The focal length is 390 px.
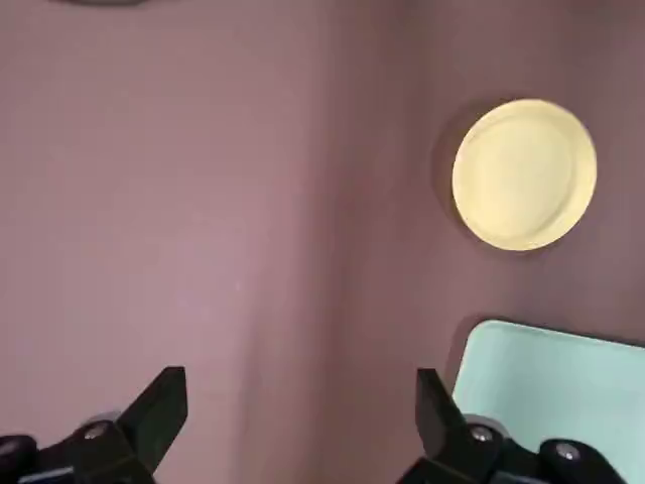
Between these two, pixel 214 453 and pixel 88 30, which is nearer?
pixel 88 30

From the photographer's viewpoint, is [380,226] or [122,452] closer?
[122,452]

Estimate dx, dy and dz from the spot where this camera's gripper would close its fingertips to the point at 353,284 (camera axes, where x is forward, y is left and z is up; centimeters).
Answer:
(35.6, -4.6, 0.2)

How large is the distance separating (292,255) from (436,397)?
39.4 cm

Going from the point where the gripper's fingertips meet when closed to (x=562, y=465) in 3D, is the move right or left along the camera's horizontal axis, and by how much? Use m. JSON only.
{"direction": "right", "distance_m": 0.060}

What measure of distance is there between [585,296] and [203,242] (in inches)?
20.39

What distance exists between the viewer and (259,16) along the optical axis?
0.461 metres

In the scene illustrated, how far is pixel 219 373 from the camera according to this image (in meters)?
0.518

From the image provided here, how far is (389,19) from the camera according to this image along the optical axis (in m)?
0.471

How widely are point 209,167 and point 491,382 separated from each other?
47.5cm

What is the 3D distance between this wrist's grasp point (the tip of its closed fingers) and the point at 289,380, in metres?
0.392

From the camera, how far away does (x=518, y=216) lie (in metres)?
0.508

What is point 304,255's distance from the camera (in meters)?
0.503

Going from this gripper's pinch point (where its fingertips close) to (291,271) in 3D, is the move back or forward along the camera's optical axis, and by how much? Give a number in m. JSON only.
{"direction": "forward", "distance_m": 0.349}

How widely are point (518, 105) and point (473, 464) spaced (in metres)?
0.493

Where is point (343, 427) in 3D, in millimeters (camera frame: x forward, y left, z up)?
(538, -26, -248)

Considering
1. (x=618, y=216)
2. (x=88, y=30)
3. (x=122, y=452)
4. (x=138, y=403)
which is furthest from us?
(x=618, y=216)

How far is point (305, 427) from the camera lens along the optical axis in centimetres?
53.5

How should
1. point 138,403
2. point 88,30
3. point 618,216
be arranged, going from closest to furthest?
point 138,403 < point 88,30 < point 618,216

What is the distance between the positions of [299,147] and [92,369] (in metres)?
0.395

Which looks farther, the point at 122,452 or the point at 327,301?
the point at 327,301

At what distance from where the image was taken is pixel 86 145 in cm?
47.0

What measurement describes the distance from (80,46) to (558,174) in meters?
0.609

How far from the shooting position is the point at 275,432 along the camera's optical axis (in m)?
0.533

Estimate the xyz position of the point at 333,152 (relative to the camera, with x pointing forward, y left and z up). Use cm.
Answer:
(48.8, -1.1, 11.8)

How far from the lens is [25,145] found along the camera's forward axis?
1.530 feet

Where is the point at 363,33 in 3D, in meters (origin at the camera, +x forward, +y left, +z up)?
(0.471, -0.047, 0.259)
